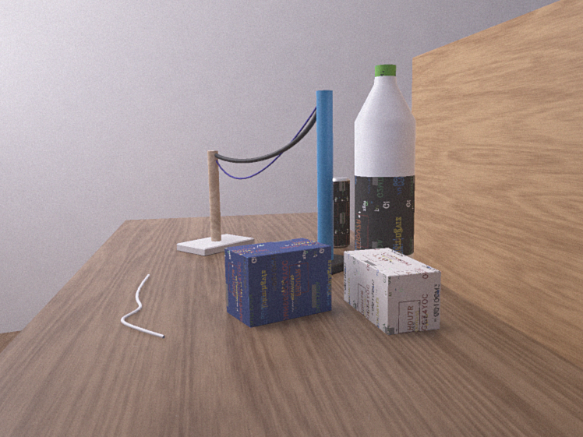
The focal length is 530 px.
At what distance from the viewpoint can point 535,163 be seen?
0.984 m

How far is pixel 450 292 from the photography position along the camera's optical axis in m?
0.723

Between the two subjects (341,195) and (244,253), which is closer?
(244,253)

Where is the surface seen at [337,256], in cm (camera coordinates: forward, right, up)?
(88.6, 7.7, -6.3)

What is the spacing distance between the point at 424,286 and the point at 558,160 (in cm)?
50.2

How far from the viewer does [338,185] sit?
100.3cm

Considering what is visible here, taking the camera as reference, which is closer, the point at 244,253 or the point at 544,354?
the point at 544,354

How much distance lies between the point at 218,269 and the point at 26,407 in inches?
18.04

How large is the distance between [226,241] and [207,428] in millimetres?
660

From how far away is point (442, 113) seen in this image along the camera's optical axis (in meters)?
1.355

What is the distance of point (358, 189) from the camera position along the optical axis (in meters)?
0.775

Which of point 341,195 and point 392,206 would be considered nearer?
point 392,206

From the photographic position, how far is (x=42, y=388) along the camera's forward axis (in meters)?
0.462

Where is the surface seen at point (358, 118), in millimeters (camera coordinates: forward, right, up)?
(767, 96, 144)

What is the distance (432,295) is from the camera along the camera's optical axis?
577 mm

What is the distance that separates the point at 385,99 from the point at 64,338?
1.666 feet

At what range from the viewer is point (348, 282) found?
0.678 meters
